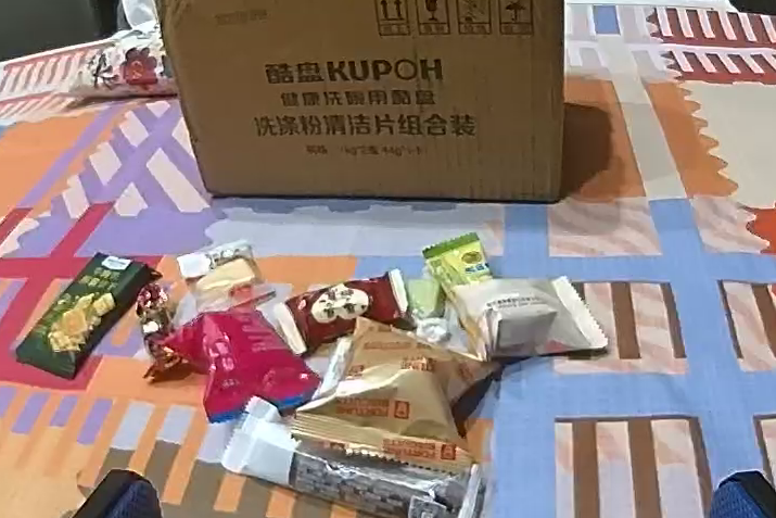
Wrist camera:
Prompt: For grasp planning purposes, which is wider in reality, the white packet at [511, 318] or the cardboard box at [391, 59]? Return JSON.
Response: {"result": "cardboard box"}

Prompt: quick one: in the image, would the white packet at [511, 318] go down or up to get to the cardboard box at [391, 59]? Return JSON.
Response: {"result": "up"}

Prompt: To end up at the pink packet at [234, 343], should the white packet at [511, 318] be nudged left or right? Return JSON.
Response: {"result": "left"}

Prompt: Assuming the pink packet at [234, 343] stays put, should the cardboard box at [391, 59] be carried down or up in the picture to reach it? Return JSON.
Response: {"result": "down"}

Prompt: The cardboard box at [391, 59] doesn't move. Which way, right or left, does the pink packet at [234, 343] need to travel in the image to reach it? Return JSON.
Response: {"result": "right"}

